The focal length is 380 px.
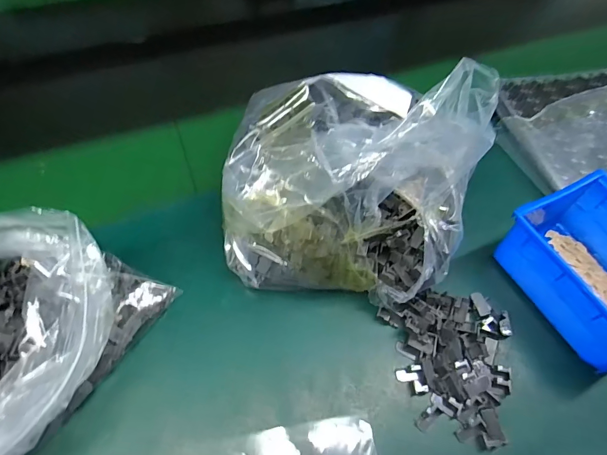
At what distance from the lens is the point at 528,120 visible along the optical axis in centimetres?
43.5

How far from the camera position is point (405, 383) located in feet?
1.012

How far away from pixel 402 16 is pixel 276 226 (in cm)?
54.7

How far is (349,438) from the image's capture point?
288 millimetres

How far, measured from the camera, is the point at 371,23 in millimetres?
671

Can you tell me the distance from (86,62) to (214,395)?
19.54 inches

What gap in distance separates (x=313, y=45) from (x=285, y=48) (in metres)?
0.056

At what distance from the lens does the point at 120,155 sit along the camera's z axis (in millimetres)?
457

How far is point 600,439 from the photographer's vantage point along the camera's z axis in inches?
11.27

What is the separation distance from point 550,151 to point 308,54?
411mm

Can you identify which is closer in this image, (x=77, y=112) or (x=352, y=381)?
(x=352, y=381)

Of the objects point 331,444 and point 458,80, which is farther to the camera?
point 331,444

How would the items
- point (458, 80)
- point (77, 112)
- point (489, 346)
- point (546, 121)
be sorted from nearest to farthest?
point (458, 80) < point (489, 346) < point (546, 121) < point (77, 112)

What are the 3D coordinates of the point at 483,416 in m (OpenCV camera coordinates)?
(0.138, 0.145, 0.291)

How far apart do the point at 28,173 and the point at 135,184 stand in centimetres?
12.2

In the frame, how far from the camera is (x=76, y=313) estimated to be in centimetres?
27.1

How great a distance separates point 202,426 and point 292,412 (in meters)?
0.070

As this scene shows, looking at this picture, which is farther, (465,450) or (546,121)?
(546,121)

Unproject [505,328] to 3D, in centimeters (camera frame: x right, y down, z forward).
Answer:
(17.4, 8.7, 32.7)

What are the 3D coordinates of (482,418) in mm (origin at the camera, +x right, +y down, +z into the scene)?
(137, 146, 290)

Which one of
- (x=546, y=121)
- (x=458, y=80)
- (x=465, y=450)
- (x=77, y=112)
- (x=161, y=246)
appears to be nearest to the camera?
(x=458, y=80)

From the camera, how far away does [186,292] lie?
347 millimetres

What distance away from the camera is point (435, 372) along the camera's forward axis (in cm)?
30.5
